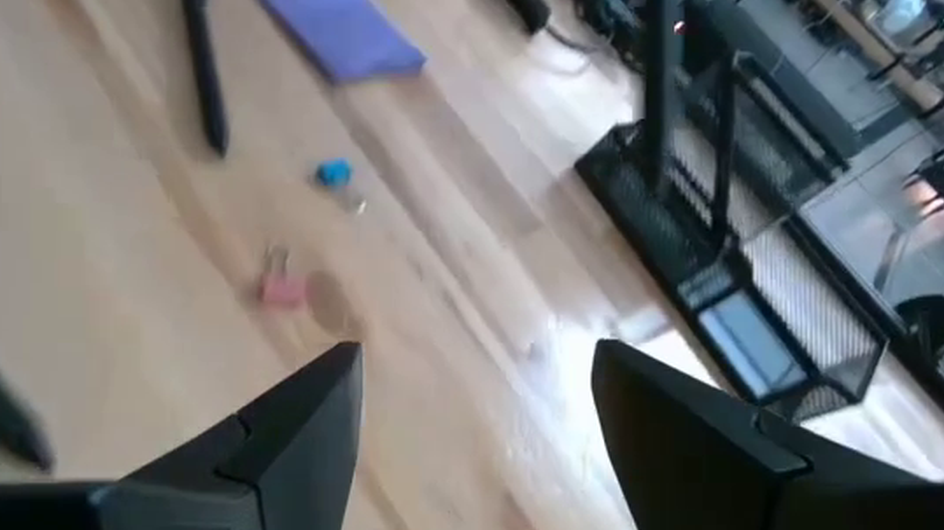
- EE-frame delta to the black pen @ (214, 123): Left: 10 centimetres, up: 3 centimetres, forward: 14 centimetres
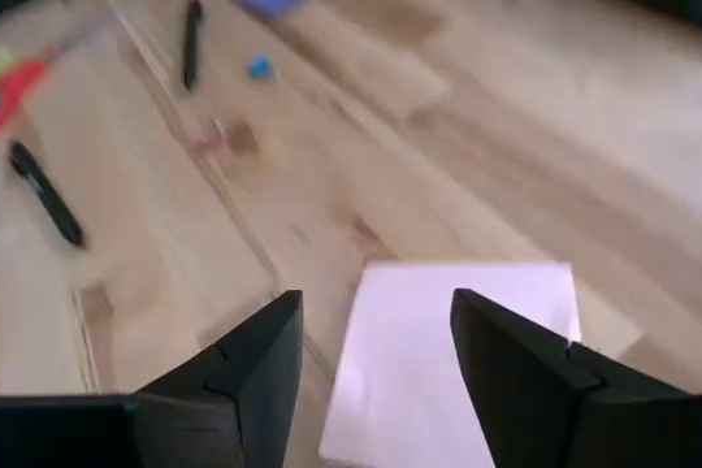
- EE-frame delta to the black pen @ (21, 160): Left: 24 centimetres, up: 0 centimetres, forward: 20 centimetres
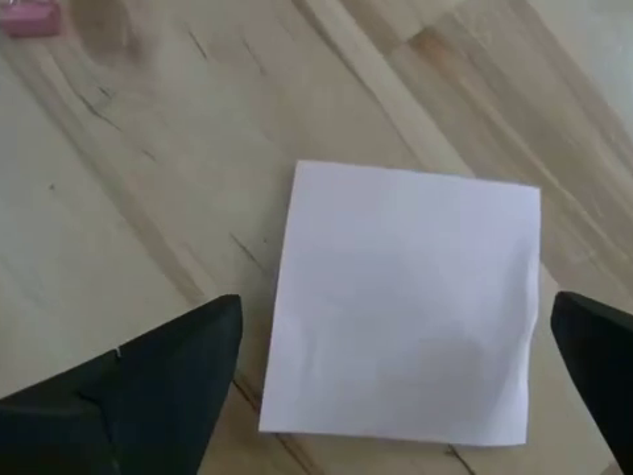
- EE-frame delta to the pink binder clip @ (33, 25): Left: 11 centimetres, up: 7 centimetres, forward: 5 centimetres
